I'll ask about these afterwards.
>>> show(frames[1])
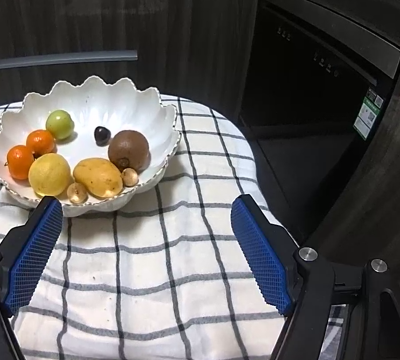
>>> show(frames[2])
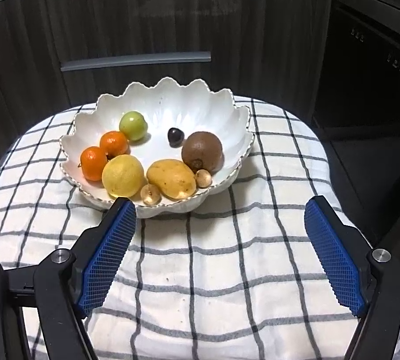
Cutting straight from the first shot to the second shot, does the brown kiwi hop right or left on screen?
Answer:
right
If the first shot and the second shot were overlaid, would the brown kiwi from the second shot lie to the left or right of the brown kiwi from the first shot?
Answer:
right
